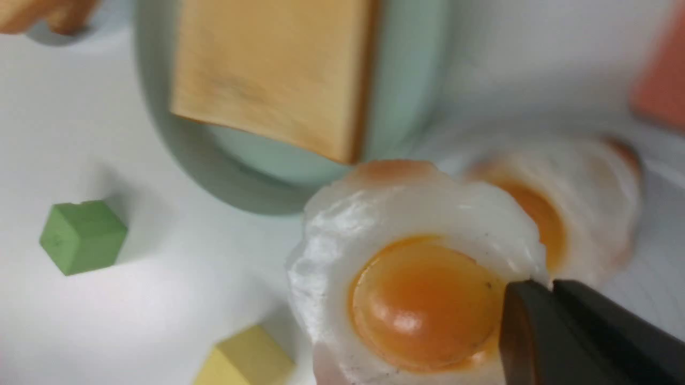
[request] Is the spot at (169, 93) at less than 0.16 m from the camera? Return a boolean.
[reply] false
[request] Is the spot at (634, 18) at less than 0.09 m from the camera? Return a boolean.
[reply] false
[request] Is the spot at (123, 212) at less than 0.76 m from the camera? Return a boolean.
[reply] true
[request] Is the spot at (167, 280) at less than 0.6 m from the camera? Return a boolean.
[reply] true
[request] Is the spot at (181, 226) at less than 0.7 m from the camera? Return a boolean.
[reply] true
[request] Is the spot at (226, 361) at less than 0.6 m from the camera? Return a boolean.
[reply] true
